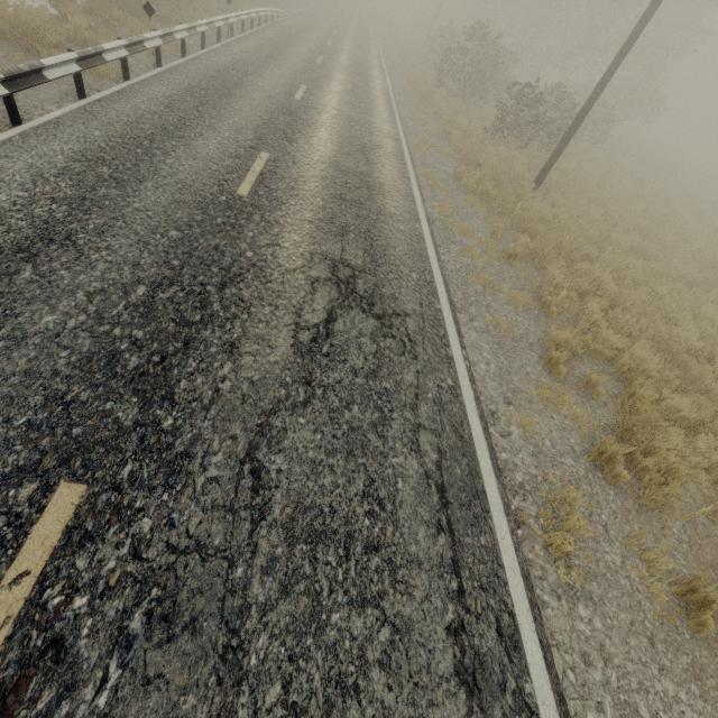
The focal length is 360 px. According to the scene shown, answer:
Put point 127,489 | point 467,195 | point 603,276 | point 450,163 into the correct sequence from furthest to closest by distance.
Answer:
point 450,163 → point 467,195 → point 603,276 → point 127,489

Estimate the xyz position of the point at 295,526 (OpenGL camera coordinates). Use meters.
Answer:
(-0.51, -1.34, -2.87)

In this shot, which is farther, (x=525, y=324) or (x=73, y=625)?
(x=525, y=324)

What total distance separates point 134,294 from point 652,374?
778 cm

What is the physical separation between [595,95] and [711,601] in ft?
43.2

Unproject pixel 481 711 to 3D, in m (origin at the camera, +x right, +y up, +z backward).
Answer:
(0.85, -2.43, -2.47)

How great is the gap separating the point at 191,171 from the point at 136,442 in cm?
532

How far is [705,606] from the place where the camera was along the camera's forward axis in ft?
11.6

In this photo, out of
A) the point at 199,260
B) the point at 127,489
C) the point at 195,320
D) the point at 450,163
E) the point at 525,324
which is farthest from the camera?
the point at 450,163

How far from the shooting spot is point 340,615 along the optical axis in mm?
2572

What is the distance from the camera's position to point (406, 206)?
818cm

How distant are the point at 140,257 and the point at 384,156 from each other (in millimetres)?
7995

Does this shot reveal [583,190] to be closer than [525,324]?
No

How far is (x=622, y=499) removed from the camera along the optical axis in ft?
14.3

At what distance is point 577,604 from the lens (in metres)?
3.34

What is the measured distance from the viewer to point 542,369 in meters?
5.72

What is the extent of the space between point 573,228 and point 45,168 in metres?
12.3

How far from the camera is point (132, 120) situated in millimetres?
7121

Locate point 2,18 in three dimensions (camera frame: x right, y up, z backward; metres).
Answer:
(-8.72, 8.34, -8.79)

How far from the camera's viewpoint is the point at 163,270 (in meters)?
4.38

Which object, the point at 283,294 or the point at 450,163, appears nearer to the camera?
the point at 283,294

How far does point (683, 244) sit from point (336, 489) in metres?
16.2

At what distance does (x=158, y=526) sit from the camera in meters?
2.59
